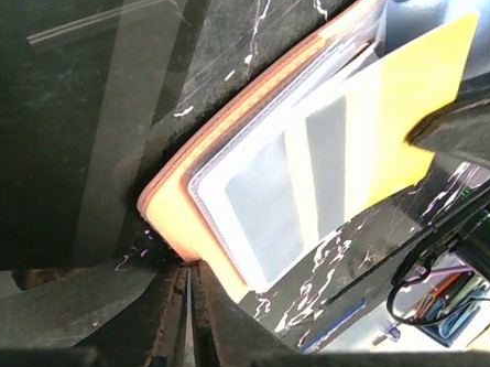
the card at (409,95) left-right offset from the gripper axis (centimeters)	right 6.1
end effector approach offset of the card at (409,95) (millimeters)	24
